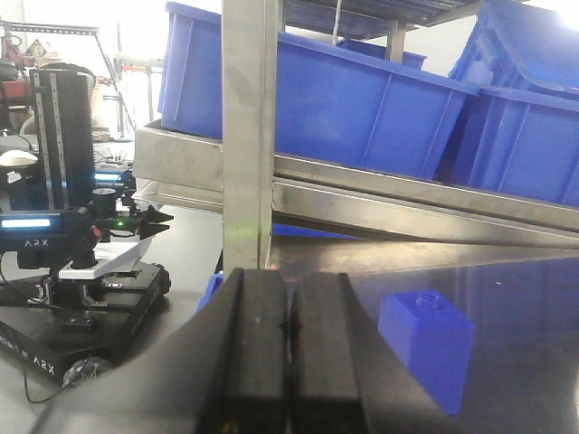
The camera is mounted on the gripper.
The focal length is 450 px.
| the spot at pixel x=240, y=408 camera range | 7.1 centimetres |
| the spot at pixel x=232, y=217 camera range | 58.4 centimetres |
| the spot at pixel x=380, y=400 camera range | 6.6 centimetres |
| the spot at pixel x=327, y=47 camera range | 61.2 centimetres |
